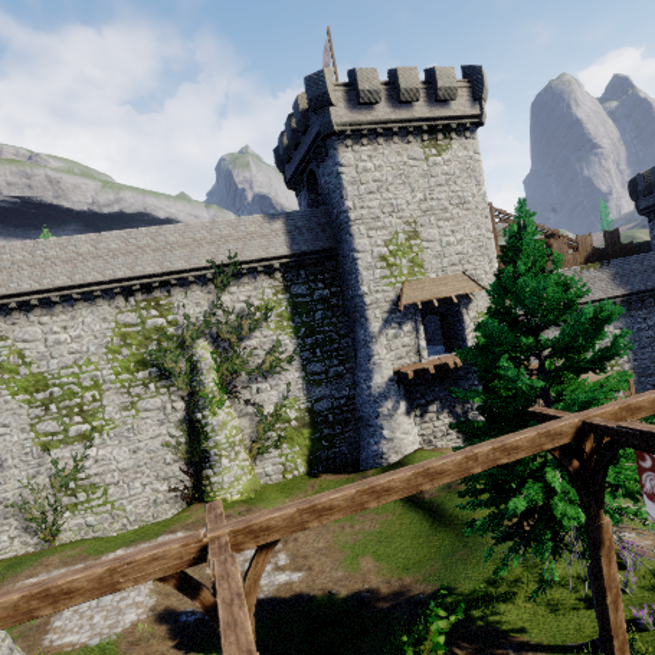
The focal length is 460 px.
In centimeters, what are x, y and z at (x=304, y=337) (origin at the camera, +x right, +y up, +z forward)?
(-141, -67, 2913)

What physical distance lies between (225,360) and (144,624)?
14.5m

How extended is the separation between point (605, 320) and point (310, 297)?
20.8m

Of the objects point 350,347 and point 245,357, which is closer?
point 245,357

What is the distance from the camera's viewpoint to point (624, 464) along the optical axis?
431 inches

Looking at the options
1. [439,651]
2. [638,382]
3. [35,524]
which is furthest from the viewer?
[638,382]

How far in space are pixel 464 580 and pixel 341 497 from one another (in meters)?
11.2

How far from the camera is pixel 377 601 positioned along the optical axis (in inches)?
613

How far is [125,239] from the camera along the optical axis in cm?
2602

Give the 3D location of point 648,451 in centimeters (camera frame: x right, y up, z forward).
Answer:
(462, -178, 636)

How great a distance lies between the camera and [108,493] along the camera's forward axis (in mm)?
25763

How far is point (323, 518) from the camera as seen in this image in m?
6.17

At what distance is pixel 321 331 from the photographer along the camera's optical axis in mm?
29452

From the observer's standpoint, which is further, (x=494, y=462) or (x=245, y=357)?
(x=245, y=357)

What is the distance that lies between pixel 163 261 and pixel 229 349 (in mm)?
6169

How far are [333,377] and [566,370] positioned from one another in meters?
19.8

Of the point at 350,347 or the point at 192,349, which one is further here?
the point at 350,347

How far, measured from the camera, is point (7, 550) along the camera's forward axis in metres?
24.4

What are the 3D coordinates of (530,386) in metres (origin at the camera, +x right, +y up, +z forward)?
(4.68, -1.37, 10.36)

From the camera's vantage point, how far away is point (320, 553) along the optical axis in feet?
64.1

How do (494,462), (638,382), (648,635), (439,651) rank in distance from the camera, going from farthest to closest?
1. (638,382)
2. (648,635)
3. (494,462)
4. (439,651)

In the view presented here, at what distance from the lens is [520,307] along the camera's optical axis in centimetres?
1031

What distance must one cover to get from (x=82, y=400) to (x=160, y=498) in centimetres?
701
